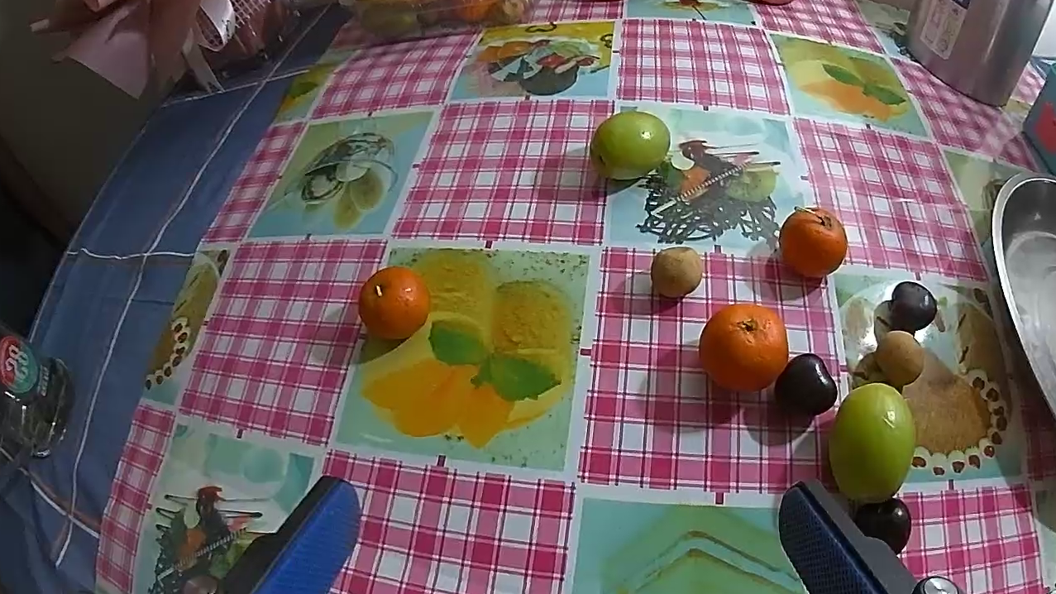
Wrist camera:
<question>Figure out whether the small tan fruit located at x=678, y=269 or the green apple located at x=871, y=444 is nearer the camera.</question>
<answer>the green apple</answer>
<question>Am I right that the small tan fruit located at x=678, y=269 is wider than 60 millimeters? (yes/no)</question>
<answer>no</answer>
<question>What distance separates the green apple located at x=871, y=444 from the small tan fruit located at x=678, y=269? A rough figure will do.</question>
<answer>12 centimeters</answer>
